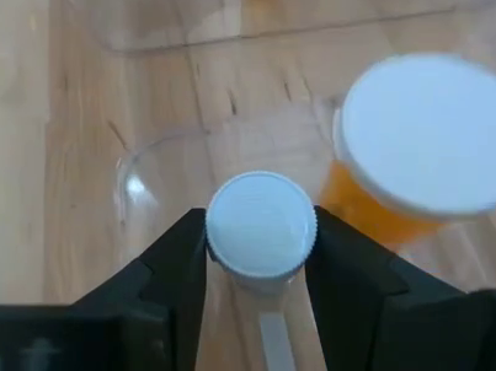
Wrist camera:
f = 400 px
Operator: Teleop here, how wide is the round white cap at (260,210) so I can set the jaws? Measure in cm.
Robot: 2.6 cm
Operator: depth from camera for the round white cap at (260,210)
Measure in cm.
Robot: 9.9 cm
